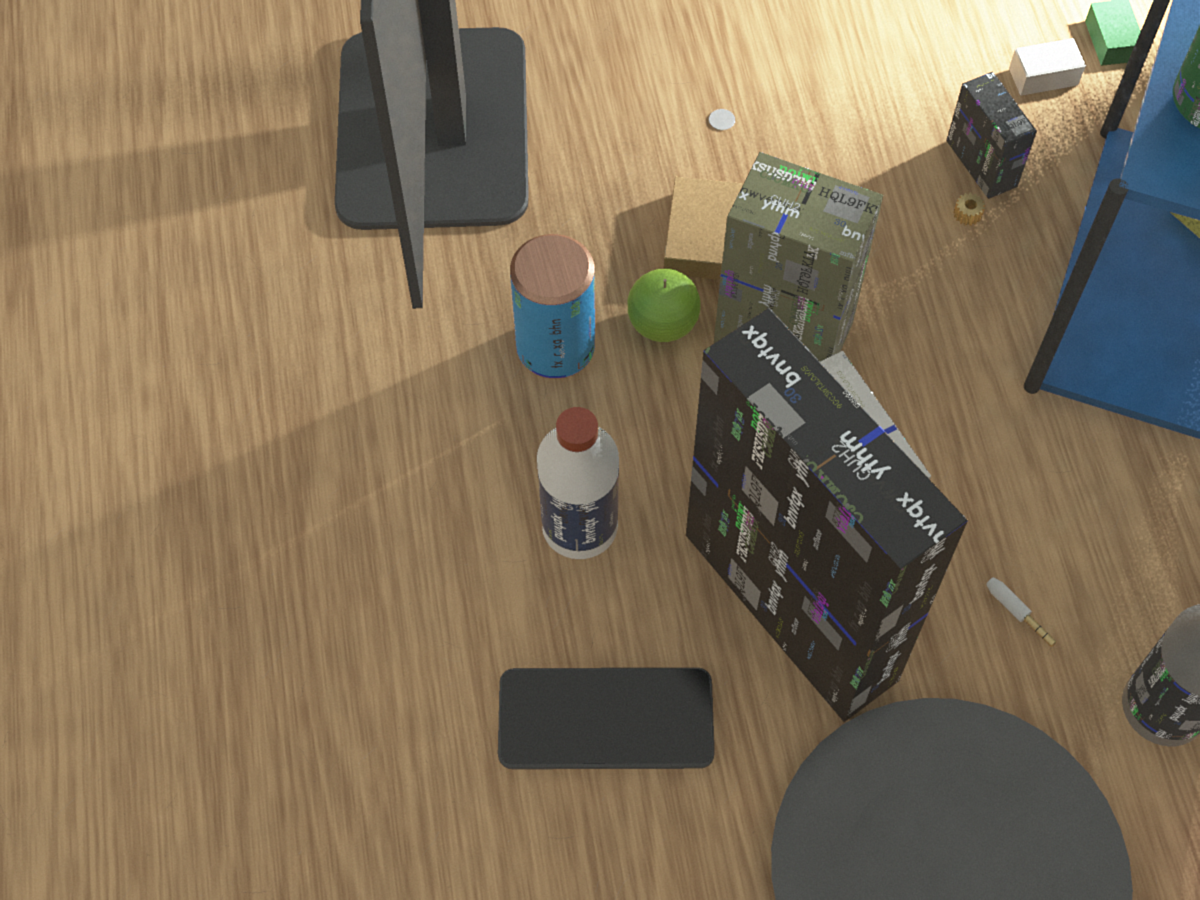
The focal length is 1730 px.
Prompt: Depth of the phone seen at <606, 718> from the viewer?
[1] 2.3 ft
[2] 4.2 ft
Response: 2

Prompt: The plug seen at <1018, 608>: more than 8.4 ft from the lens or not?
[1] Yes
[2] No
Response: 2

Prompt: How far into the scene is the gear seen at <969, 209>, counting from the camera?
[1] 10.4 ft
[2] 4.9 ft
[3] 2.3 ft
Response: 2

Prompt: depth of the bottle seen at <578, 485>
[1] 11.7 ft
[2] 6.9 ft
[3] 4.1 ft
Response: 3

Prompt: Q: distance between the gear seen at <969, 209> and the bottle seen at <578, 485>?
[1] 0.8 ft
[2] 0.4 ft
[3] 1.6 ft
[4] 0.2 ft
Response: 3

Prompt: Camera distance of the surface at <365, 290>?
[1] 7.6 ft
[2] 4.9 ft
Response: 2

